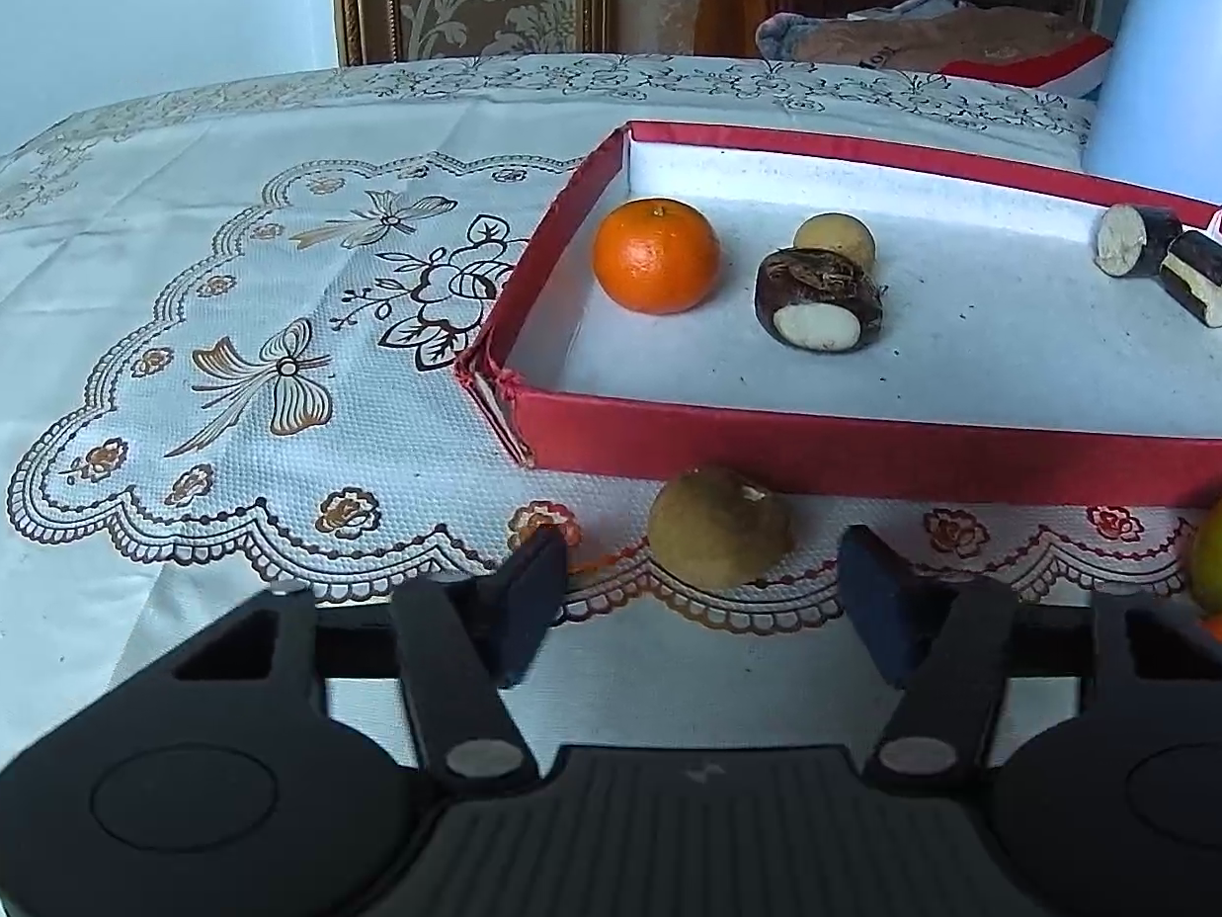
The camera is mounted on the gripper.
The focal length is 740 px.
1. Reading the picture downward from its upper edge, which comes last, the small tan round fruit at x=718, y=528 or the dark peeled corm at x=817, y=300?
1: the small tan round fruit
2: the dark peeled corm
1
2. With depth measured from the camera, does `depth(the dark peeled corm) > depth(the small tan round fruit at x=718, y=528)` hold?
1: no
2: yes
2
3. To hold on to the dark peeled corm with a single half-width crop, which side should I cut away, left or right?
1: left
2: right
1
